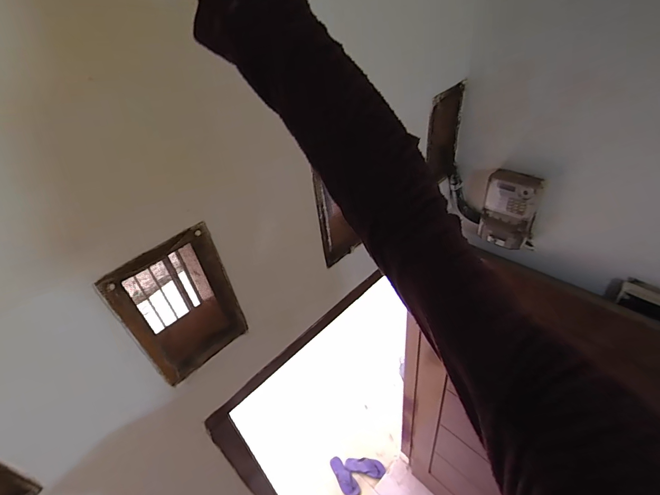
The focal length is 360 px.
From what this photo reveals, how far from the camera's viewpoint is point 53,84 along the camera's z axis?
45.4 centimetres

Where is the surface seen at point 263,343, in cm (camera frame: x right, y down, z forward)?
(-14.1, 20.4, 75.3)

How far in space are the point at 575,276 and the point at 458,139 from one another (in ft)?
1.697

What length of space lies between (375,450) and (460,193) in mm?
2110

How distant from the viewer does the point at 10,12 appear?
0.395 meters

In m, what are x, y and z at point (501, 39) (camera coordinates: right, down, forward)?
(0.438, -0.529, 0.909)

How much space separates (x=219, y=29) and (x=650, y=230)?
78.2cm

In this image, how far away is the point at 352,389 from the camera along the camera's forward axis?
2627mm

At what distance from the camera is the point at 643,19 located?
17.11 inches

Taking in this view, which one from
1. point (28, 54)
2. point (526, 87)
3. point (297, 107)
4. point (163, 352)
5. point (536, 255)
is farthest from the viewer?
point (536, 255)

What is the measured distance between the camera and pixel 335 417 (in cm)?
259.7

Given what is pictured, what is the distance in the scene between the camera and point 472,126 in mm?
1114

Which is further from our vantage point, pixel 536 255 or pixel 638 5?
pixel 536 255

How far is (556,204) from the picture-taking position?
2.878 feet

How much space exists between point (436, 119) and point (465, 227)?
389 millimetres

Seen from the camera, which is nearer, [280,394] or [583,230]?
[583,230]

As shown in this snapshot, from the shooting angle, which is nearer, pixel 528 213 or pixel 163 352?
pixel 163 352

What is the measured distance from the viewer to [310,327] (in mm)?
819

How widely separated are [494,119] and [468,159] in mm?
190

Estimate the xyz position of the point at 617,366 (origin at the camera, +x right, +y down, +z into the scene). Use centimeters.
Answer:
(74.9, 31.0, 92.9)

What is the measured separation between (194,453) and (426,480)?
6.664ft

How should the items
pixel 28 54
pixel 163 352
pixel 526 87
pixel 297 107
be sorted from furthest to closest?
pixel 526 87 > pixel 163 352 > pixel 28 54 > pixel 297 107

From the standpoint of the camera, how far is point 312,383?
2.669m
